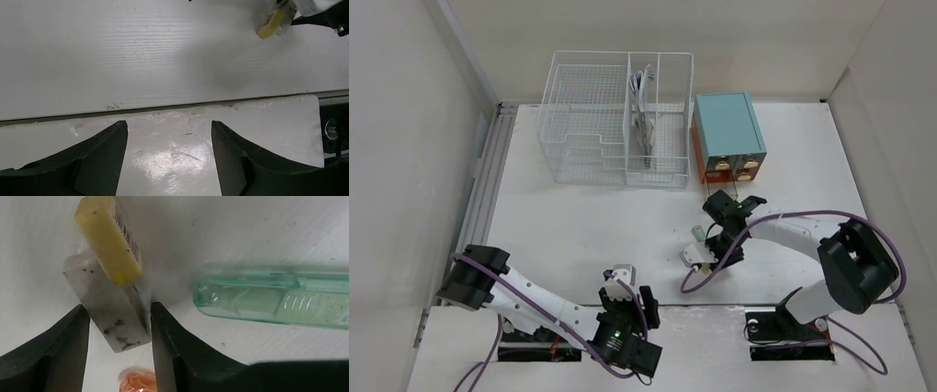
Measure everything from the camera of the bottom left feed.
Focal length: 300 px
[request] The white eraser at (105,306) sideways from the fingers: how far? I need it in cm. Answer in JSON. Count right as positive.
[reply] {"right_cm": -0.6}
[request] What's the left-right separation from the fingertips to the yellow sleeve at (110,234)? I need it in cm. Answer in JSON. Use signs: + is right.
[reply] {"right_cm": -0.2}
